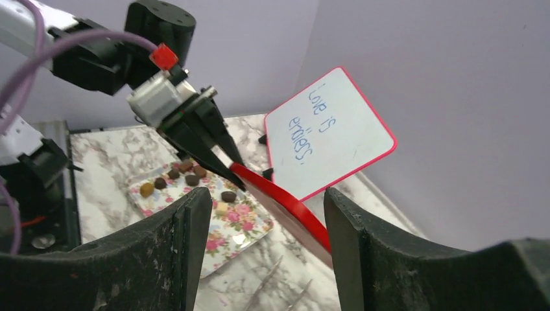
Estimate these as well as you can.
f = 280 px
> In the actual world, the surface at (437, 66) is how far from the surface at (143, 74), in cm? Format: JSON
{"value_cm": 62.3}
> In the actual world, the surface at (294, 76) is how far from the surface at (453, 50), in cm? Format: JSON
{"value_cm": 55.1}
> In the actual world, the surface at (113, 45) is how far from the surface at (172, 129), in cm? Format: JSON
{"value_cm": 13.6}
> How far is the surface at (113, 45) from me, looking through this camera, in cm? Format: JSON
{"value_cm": 33.1}
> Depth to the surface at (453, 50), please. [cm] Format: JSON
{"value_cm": 61.2}
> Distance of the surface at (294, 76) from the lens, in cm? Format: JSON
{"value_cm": 105.4}
